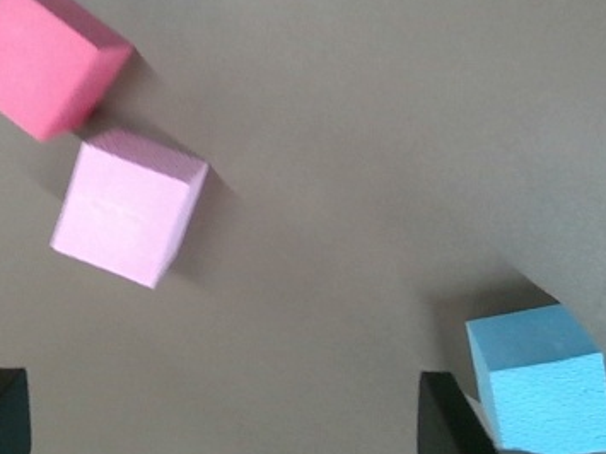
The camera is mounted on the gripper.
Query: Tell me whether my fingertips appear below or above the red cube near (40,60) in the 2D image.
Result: The fingertips appear below the red cube near (40,60) in the 2D image.
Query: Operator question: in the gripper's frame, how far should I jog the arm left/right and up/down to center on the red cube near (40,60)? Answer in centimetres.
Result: Move 10.6 centimetres left and 9.7 centimetres up.
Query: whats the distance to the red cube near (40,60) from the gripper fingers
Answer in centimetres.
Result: About 23.5 centimetres.
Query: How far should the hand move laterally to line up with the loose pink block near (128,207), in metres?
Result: About 0.062 metres left, I think.
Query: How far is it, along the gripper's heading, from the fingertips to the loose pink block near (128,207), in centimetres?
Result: Looks like 19.1 centimetres.
